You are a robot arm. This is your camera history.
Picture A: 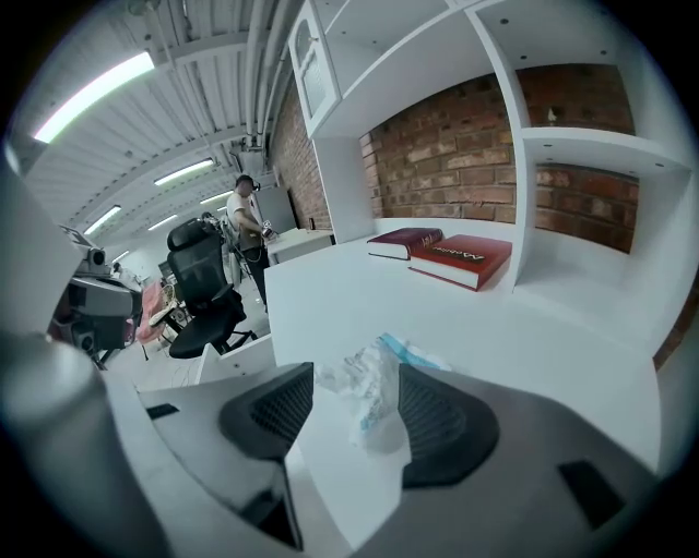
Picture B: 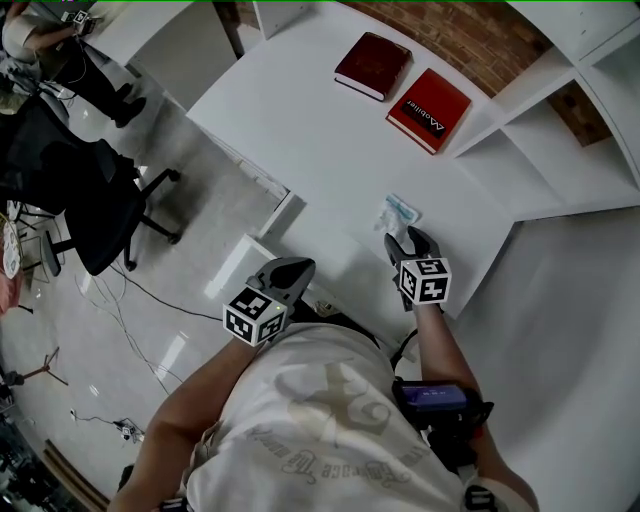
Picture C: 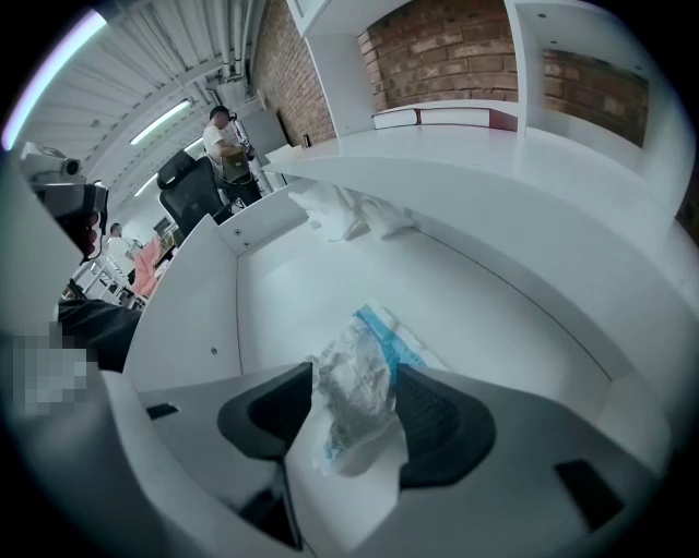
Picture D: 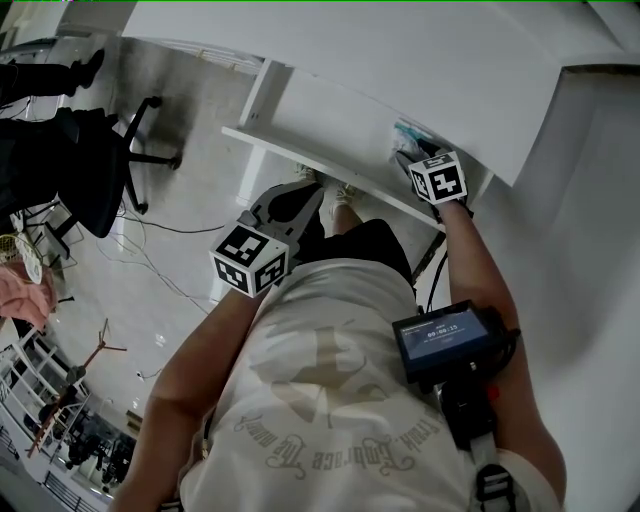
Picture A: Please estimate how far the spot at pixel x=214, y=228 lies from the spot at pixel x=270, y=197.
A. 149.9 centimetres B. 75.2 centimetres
A
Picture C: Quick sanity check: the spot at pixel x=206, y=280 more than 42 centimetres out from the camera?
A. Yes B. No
B
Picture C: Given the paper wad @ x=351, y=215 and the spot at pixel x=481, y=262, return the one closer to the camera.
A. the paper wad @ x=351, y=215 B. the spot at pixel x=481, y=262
B
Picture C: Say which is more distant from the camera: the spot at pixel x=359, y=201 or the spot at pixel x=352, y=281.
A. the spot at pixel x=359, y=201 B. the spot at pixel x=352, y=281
A
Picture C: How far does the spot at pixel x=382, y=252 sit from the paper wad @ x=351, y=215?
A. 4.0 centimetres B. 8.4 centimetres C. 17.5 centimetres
B
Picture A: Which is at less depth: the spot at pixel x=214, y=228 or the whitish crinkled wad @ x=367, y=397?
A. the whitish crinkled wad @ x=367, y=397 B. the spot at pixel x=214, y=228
A
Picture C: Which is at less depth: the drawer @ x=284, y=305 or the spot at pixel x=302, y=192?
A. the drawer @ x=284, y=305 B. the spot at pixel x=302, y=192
A
